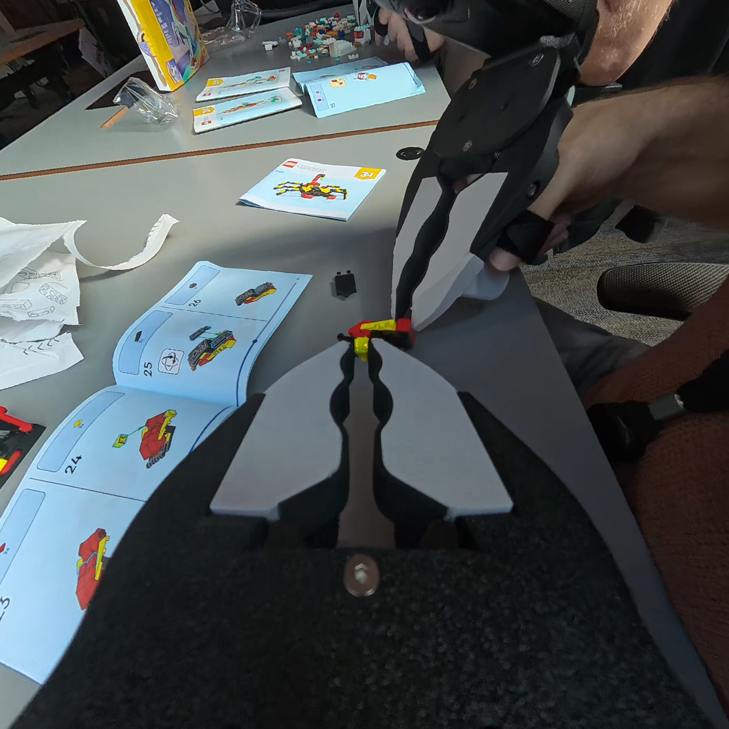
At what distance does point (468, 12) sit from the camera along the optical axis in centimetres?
13.5

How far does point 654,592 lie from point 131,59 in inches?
183.81

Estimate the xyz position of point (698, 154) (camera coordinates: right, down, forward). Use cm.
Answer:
(19.2, -12.0, 17.5)

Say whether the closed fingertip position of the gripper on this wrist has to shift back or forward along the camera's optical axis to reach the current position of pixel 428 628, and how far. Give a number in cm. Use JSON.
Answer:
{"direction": "back", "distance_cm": 10.0}

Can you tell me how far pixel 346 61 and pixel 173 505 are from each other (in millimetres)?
839

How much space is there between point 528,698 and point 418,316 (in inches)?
6.55

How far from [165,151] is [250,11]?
2.377ft

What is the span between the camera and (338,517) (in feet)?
0.506

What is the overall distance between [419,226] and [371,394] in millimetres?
110

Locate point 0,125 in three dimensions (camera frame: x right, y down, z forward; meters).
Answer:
(-2.538, -1.664, 2.133)

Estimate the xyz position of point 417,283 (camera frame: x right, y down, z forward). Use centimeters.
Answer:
(3.5, -5.4, 20.4)

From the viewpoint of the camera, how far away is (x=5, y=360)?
0.760 feet

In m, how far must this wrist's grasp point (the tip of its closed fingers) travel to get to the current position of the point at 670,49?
0.853

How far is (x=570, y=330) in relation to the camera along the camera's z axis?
0.344 metres

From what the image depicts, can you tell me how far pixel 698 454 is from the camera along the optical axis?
124mm

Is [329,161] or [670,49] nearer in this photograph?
[329,161]

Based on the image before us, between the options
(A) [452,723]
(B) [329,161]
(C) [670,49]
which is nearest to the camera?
(A) [452,723]

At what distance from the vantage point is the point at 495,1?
0.128m

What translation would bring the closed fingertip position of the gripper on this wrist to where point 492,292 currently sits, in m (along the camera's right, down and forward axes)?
(0.083, -0.037, 0.054)

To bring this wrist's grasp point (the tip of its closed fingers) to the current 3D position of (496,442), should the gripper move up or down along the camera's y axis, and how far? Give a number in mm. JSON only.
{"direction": "down", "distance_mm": 29}

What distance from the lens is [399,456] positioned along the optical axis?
0.074 metres

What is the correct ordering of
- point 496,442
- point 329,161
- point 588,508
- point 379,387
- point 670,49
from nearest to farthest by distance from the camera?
point 496,442, point 379,387, point 588,508, point 329,161, point 670,49

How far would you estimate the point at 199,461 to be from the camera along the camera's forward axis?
0.072m

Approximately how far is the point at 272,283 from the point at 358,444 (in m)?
0.159

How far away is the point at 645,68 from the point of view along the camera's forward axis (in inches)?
21.89

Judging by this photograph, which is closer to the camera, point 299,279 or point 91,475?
point 91,475

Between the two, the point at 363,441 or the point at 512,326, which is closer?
the point at 363,441
